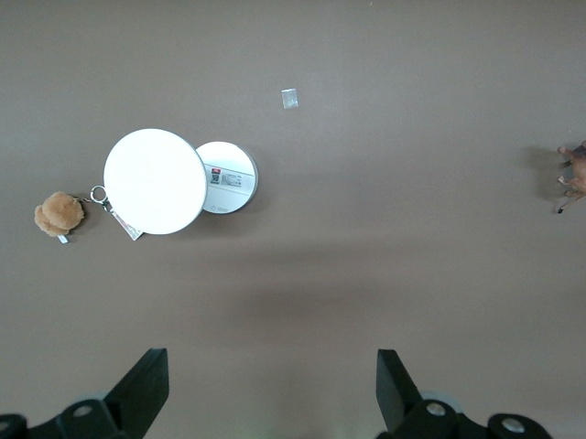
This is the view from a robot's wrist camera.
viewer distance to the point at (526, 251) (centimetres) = 61.4
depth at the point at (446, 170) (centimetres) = 59.6
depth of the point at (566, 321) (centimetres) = 63.3
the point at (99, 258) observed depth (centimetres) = 64.0
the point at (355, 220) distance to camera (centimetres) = 61.4
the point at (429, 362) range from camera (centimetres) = 65.3
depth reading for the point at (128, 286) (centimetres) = 64.7
